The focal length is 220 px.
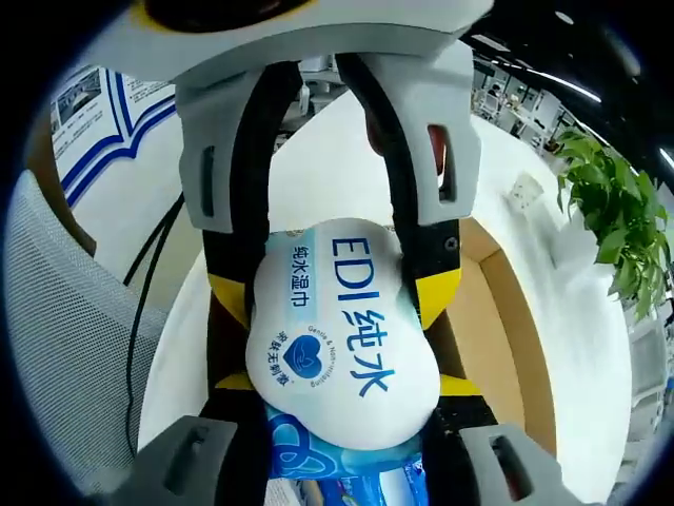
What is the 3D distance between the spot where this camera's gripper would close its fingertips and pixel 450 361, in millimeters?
59

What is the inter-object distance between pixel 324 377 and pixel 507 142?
1.270m

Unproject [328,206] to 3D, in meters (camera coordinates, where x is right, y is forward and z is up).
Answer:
(-0.029, 0.305, 0.092)

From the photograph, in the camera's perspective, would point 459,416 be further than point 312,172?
No

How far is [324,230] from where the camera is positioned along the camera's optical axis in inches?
4.33

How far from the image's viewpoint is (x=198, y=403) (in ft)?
0.496

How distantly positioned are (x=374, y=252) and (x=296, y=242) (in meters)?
0.038

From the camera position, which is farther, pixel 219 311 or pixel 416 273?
pixel 219 311

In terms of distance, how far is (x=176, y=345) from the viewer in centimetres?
17.6

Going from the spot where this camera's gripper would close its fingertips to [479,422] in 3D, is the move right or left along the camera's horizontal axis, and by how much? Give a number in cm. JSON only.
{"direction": "right", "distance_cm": 3.5}

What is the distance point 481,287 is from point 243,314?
253mm

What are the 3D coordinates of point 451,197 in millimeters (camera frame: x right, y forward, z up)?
(34, 66, 24)

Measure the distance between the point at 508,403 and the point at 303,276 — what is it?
0.254 metres

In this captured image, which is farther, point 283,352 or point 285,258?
point 285,258

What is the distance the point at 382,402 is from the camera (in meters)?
0.067

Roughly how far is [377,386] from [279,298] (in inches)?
2.03

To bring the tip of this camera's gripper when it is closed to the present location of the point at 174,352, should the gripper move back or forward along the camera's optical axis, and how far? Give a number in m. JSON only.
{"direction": "forward", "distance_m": 0.044}

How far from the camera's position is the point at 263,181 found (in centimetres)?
7.8

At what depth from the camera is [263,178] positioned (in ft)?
0.253

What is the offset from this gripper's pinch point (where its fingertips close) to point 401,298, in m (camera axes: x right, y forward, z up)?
(0.011, -0.036, 0.044)

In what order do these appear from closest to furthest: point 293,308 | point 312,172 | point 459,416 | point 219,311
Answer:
point 459,416
point 293,308
point 219,311
point 312,172

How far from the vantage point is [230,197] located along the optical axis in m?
0.066

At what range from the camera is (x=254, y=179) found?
71 mm

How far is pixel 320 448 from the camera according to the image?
61 millimetres

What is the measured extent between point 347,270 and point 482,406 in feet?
0.270

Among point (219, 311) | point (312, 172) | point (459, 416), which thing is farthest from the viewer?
point (312, 172)

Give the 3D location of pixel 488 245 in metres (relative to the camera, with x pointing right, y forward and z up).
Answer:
(0.168, 0.230, 0.031)
